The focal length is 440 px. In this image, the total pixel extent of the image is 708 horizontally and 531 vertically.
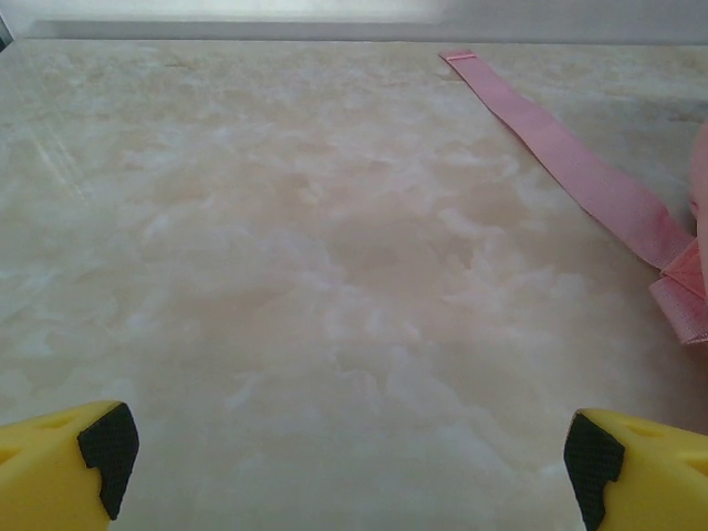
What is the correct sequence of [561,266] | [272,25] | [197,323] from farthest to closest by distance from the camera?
[272,25] > [561,266] > [197,323]

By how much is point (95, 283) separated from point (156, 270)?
27mm

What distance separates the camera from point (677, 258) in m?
0.20

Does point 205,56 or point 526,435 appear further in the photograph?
point 205,56

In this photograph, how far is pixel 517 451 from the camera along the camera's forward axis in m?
0.16

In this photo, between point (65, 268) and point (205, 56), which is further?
point (205, 56)

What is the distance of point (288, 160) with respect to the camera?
261mm

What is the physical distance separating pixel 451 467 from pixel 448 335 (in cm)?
5.4

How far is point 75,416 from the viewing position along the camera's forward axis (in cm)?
8.2

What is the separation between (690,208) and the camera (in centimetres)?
23.6

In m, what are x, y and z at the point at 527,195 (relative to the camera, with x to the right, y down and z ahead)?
(0.101, -0.042, 0.244)

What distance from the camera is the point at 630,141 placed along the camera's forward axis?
0.914 feet

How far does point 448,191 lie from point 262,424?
6.23 inches

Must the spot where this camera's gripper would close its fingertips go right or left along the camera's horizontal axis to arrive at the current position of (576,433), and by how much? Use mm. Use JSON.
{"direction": "right", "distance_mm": 47}

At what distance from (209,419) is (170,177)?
0.15 metres

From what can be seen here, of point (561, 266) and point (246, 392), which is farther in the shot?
point (561, 266)

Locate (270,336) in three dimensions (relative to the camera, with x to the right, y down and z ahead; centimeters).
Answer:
(-3.2, 2.9, 18.5)

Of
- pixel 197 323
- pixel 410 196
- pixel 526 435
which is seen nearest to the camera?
pixel 526 435

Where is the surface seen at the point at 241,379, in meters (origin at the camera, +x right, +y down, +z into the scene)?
(-0.042, 0.044, 0.172)

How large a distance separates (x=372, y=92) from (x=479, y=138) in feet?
0.28

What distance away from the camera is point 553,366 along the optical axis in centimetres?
17.8

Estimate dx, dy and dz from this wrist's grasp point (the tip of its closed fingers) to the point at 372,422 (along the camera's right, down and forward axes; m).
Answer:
(0.009, 0.023, 0.069)

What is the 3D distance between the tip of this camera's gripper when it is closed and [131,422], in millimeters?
48

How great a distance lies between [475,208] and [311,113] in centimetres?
13.1

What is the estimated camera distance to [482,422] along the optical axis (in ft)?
0.54

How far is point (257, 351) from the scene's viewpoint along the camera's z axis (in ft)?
0.59

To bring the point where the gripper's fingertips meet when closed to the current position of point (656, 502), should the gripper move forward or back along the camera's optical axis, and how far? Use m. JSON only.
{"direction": "back", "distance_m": 0.026}
